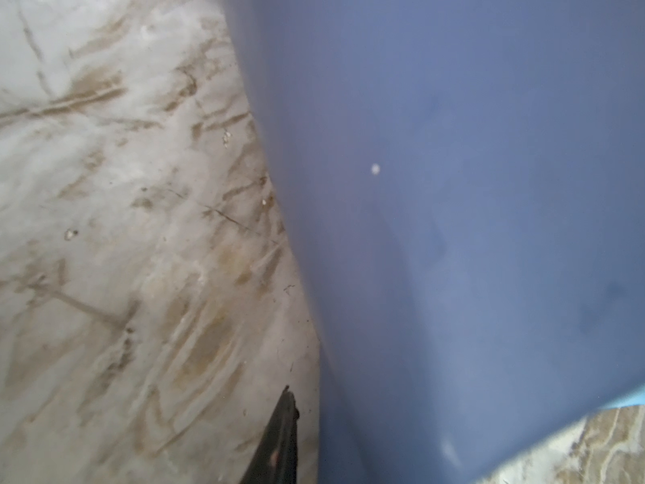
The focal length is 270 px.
**Question:** How much distance separates the camera from pixel (547, 464)?
A: 12.3 cm B: 23.3 cm C: 3.4 cm D: 6.5 cm
**Answer:** A

**Question:** distance from camera to pixel (15, 51)?
A: 20.6 cm B: 14.2 cm C: 9.8 cm D: 29.9 cm
**Answer:** C

**Question:** does pixel (157, 436) sit further than 7 cm away from the lens
A: No B: Yes
**Answer:** B

**Question:** the camera and pixel (79, 214) less than 5 cm apart?
A: No B: Yes
**Answer:** A

**Question:** Depth reading at pixel (62, 192)?
A: 2.2 cm B: 4.6 cm C: 9.6 cm
**Answer:** C

**Question:** What's the camera depth reading for pixel (287, 230)?
A: 10.8 cm B: 6.1 cm
**Answer:** A

